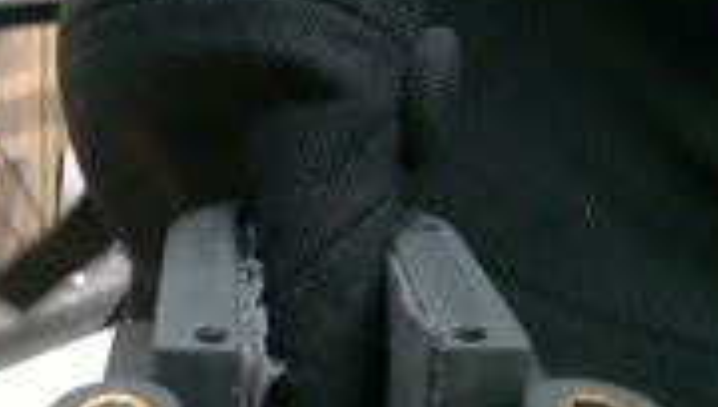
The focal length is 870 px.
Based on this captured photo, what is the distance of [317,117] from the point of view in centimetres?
10.3

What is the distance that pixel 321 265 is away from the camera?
0.317 feet

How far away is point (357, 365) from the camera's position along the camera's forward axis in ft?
0.313

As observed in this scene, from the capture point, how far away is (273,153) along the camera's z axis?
104 millimetres

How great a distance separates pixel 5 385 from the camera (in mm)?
559

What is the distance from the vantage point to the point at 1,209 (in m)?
1.604

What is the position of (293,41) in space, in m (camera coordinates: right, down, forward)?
(-0.008, -0.018, 0.098)

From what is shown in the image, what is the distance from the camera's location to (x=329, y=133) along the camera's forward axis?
0.103 metres

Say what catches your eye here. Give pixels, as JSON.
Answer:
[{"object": "black cap", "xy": [568, 49]}]

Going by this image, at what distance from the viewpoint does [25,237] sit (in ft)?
5.407
